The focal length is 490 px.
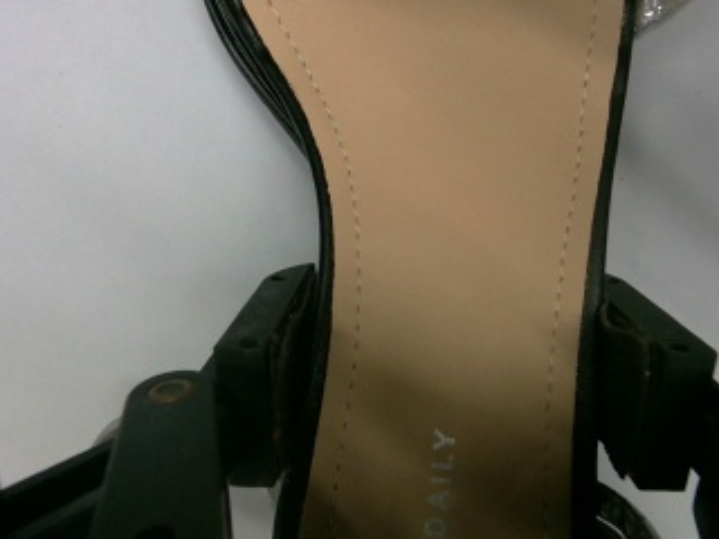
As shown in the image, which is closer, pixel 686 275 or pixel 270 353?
pixel 270 353

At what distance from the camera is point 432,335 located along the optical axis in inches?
2.89

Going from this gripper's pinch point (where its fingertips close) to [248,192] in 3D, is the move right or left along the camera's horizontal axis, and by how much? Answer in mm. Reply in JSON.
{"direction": "left", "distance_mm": 42}

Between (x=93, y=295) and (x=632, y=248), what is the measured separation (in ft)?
0.412

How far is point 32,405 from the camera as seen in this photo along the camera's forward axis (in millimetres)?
121

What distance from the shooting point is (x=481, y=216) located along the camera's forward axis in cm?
7.4

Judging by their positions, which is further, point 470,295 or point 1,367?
point 1,367

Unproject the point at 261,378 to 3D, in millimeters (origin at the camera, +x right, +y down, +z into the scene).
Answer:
(-13, 15, 69)

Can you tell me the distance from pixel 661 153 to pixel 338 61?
0.259 ft

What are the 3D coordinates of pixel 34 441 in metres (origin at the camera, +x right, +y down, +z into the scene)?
(-0.078, 0.042, 0.123)

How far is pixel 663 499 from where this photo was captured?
104 millimetres

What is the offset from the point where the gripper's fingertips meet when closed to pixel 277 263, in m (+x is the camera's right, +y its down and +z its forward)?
(-0.036, -0.008, 0.002)

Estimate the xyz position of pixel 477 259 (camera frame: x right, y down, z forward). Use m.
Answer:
(0.018, -0.002, 0.074)

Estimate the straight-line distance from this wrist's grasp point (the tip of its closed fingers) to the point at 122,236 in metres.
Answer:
0.071

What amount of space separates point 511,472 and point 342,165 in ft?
0.172

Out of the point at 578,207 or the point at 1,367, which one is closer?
the point at 578,207

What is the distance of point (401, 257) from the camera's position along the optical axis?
0.075 m

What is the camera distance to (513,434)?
2.81 inches

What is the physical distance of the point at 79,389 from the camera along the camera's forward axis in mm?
120

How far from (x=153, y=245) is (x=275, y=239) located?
0.090 feet

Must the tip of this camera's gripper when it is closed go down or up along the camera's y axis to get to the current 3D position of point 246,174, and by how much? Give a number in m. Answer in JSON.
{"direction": "up", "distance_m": 0.028}

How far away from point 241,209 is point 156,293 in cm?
2.8

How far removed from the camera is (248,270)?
0.374ft

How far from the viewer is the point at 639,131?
105mm

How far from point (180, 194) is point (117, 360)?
0.042 m
